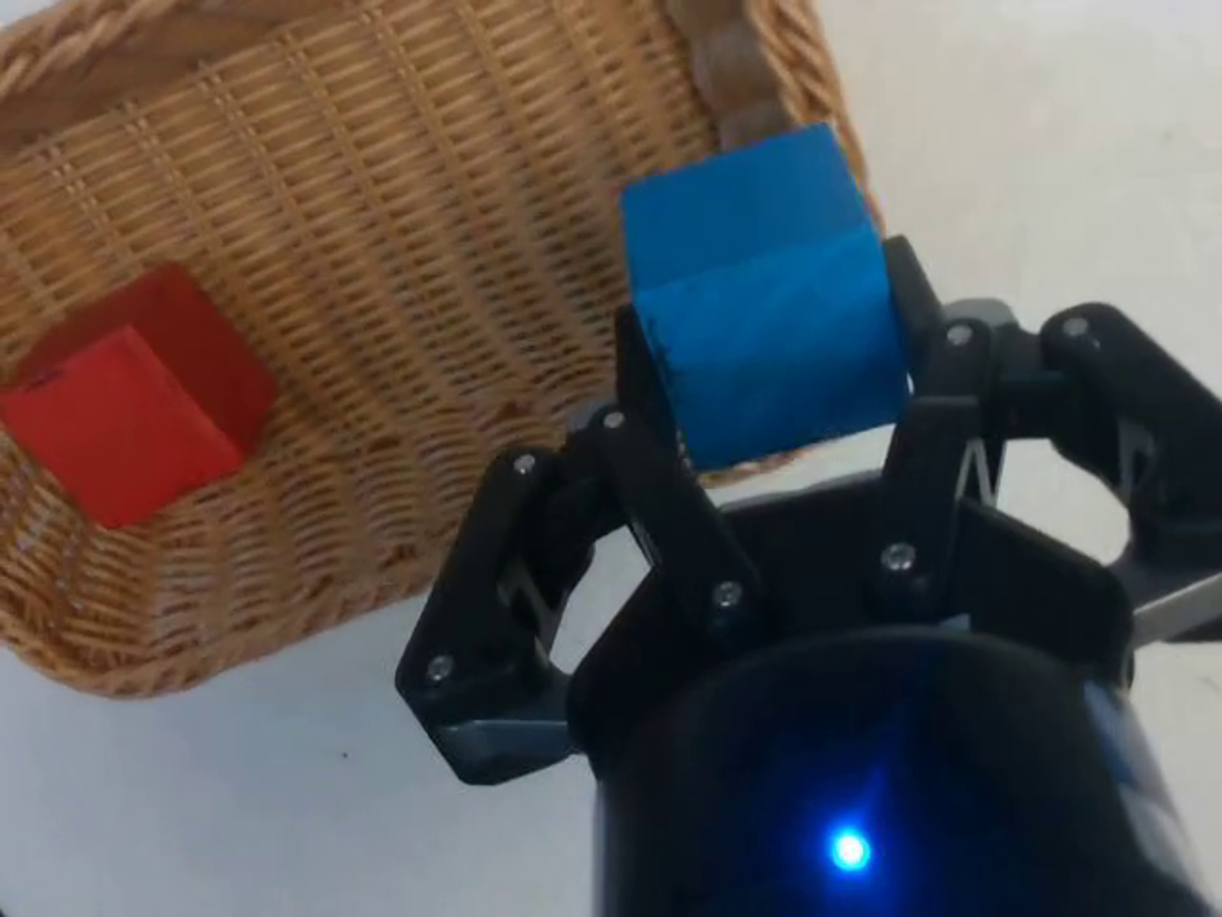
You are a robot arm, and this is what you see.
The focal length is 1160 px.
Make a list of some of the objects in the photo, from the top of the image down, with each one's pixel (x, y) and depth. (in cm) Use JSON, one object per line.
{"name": "brown wicker basket", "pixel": [407, 209], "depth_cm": 35.1}
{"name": "red cube", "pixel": [146, 396], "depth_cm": 31.6}

